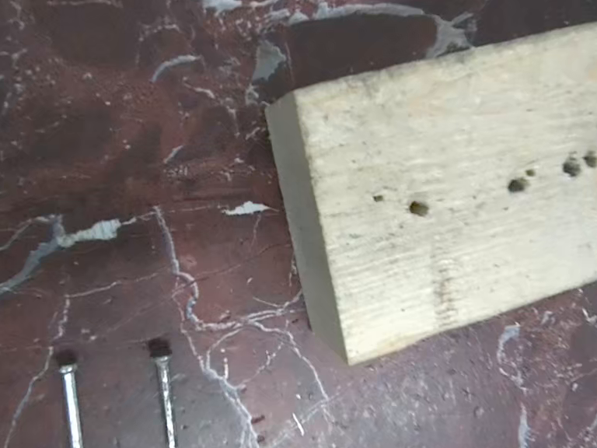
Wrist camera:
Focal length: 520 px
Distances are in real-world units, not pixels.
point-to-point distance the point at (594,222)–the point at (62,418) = 8 in
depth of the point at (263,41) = 7 in
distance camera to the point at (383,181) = 6 in
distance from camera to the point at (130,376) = 7 in
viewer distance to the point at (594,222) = 7 in
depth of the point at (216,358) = 7 in
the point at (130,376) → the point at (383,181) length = 4 in
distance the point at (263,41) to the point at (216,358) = 4 in
